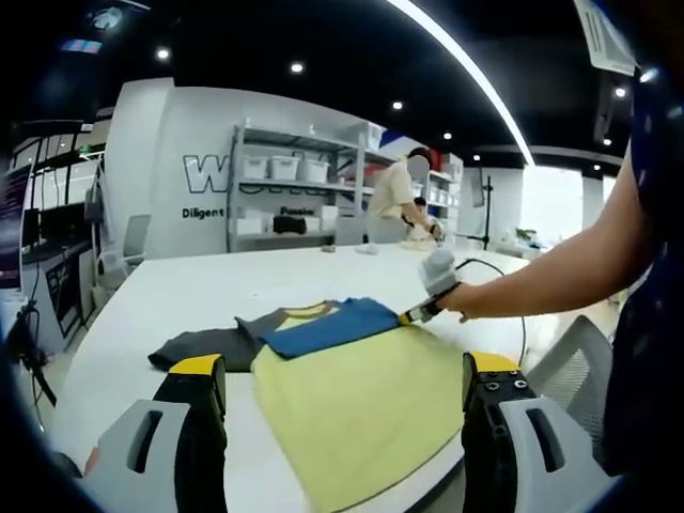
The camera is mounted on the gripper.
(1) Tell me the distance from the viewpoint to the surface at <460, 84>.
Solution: 90.9 inches
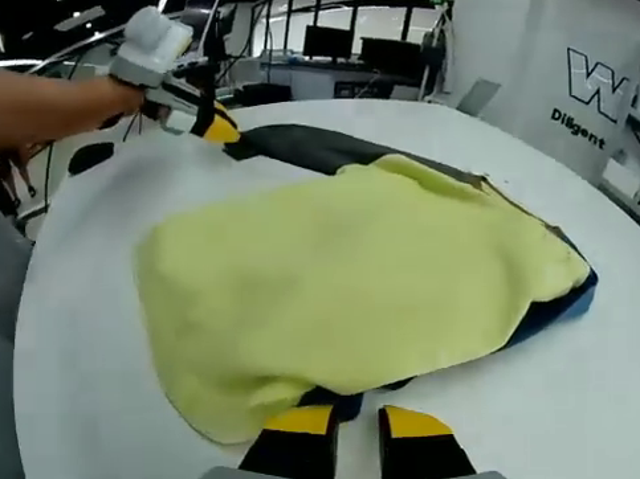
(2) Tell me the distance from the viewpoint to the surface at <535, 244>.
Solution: 7.1 inches
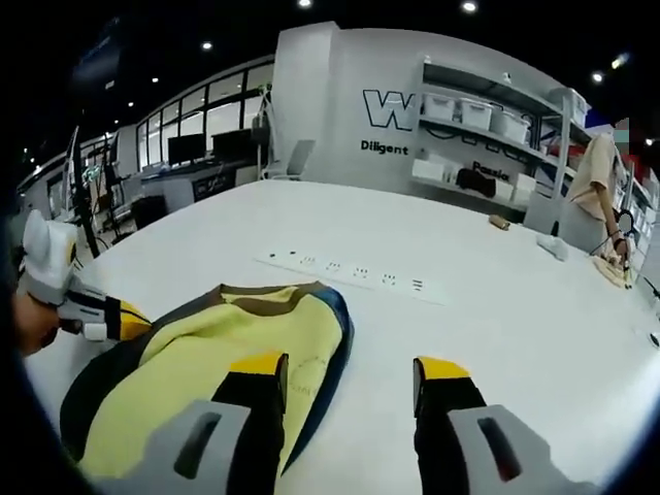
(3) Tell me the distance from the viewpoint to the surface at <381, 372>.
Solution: 6.9 inches
